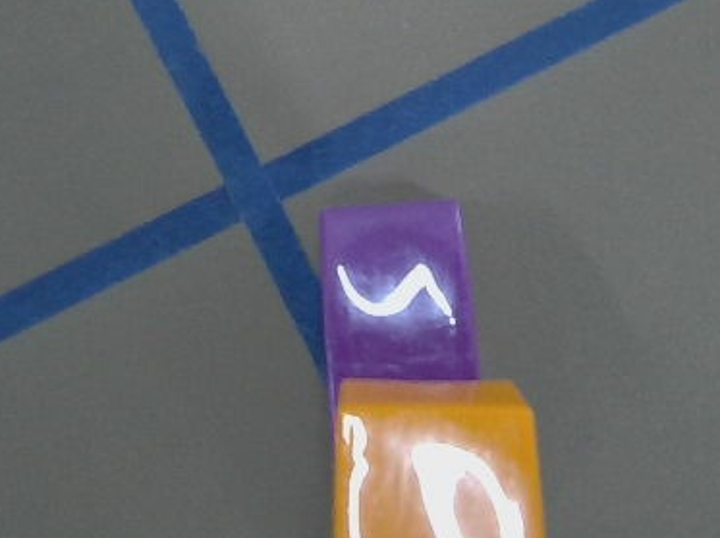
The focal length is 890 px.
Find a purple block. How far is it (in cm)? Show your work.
Position in the image: (398, 295)
Edge pixels: (325, 306), (470, 292)
Size in pixels = √((470 − 325)² + (306 − 292)²) = 146 px
True size ≈ 3.0 cm
Distance = focal length × true size / size in pixels = 890 × 3.0 / 146 = 18.3 cm
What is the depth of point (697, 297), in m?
0.213
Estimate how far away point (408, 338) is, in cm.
18.3
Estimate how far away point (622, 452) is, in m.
0.212
